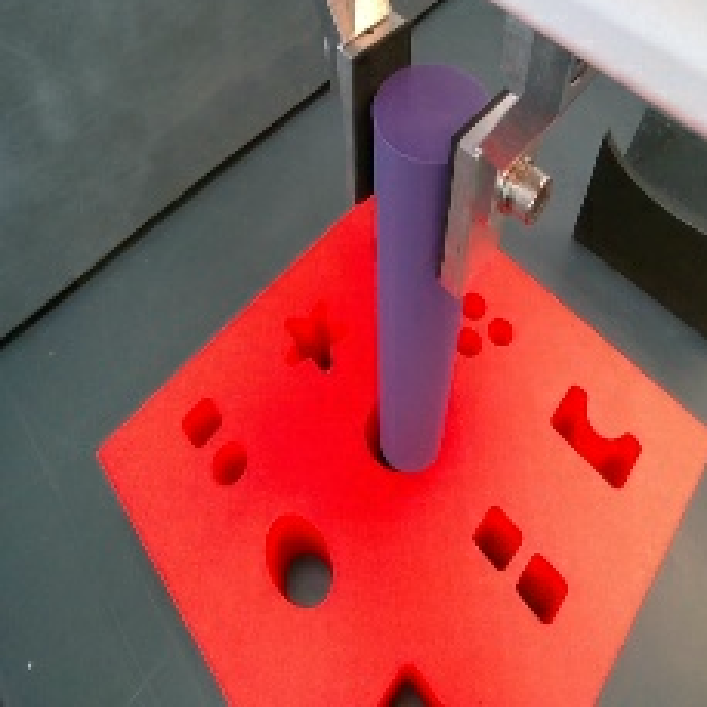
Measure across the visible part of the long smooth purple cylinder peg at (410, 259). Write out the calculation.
Actual size ≈ 14.9 cm
Edges: (386, 462), (434, 67)
Size in pixels = √((434 - 386)² + (462 - 67)²) = 398 px
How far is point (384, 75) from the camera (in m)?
0.135
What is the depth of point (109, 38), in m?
0.360
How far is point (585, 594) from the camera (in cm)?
21.2
